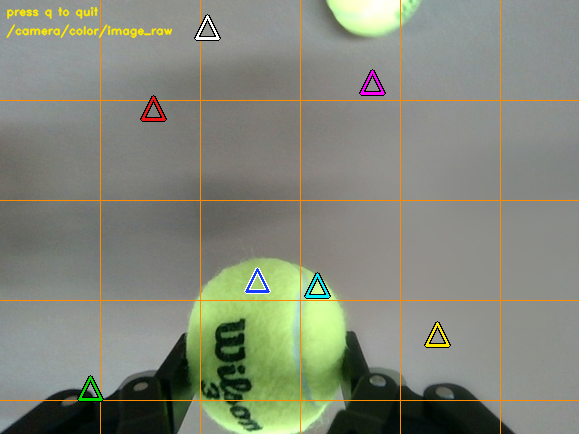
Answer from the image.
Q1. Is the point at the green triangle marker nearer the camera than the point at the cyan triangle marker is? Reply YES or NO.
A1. NO

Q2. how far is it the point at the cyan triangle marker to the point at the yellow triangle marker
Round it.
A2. That's roughly 35 cm.

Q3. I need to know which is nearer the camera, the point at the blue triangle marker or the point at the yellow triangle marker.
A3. the point at the blue triangle marker

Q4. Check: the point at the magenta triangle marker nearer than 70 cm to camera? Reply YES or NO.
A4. YES

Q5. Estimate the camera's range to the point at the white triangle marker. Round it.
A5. Around 29 cm.

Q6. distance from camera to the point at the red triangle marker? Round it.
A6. Close to 32 cm.

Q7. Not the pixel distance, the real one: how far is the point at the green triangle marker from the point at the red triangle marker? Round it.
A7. About 45 cm, straight-line.

